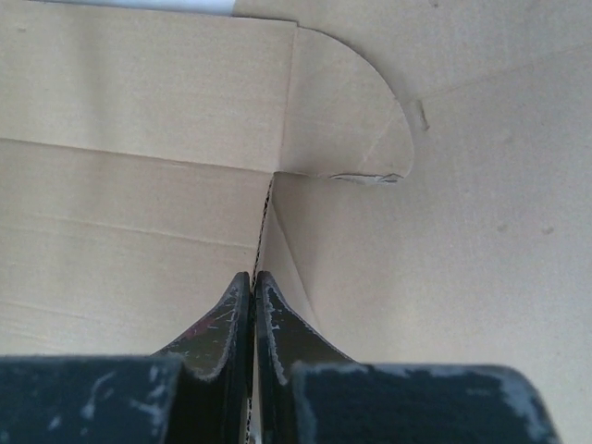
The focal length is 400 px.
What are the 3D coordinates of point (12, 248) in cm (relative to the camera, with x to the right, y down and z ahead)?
(-14.7, 1.4, 19.4)

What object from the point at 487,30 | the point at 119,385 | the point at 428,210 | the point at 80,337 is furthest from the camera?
the point at 80,337

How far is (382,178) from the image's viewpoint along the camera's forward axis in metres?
0.172

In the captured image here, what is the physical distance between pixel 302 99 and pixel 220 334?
4.23 inches

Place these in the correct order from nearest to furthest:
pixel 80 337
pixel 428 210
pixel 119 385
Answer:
pixel 119 385
pixel 428 210
pixel 80 337

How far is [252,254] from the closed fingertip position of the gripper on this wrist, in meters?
0.040

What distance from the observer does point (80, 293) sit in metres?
0.196

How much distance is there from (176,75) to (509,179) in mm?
142

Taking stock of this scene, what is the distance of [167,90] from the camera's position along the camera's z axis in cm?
16.5

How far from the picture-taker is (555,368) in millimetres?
203

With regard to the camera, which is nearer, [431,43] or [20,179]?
[431,43]

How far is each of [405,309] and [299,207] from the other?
7.3cm

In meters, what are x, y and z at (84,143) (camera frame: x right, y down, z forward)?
(-0.098, -0.036, 0.178)

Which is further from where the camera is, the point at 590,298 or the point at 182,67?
the point at 590,298

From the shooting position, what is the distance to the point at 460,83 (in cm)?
15.3

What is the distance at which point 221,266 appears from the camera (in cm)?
18.9

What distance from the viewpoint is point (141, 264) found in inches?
7.49

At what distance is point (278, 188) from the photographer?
179mm

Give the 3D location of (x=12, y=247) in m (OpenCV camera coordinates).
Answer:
(-0.147, 0.013, 0.194)

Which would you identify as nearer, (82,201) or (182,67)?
(182,67)

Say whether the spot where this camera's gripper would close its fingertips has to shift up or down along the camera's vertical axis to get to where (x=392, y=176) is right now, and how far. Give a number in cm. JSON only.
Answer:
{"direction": "up", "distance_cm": 4.1}

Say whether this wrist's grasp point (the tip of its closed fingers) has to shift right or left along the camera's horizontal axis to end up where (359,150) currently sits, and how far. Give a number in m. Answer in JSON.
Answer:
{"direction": "right", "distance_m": 0.041}

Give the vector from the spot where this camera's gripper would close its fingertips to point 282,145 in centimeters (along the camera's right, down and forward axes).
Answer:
(1.0, -5.4, 2.2)

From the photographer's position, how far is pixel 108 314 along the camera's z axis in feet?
0.649

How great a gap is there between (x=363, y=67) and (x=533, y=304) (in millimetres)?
131

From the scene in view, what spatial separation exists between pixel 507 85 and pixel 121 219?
17.1 centimetres

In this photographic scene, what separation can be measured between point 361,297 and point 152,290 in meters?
0.103
